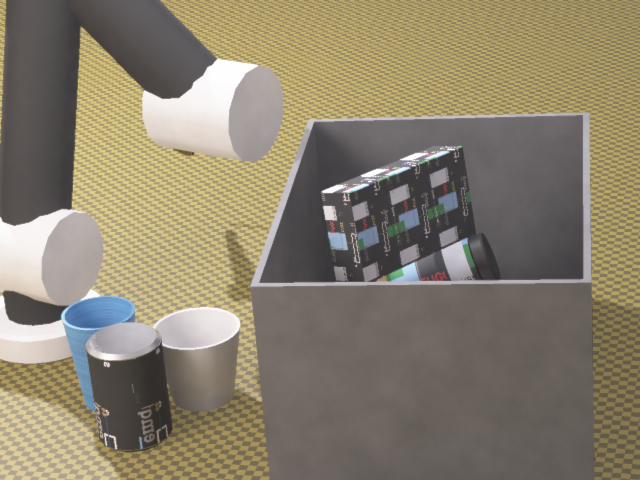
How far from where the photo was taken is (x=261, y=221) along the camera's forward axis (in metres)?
2.321

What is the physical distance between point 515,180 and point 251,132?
29.0 cm

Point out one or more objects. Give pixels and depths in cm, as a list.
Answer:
- box [398,214]: 181.1 cm
- can [129,386]: 180.8 cm

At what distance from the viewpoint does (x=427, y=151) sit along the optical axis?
74.01 inches

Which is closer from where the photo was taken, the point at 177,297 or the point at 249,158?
the point at 249,158

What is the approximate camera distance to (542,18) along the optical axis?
2.941 metres

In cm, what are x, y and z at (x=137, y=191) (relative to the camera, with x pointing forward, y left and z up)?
(243.6, 23.8, 6.3)

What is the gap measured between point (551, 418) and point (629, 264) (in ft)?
1.628

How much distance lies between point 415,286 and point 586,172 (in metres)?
0.283

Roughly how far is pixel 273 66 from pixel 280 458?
119.6cm

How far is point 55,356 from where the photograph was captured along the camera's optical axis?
6.623 ft

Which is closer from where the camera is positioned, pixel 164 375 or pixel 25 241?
pixel 164 375

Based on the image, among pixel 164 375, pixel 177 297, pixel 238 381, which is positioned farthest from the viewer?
pixel 177 297

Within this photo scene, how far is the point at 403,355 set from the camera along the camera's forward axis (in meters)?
1.670

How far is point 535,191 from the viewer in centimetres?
201.3

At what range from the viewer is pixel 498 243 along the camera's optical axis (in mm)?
2046

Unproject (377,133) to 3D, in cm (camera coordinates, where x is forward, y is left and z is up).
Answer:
(200.7, -6.2, 11.4)

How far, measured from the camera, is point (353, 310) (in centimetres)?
165.7
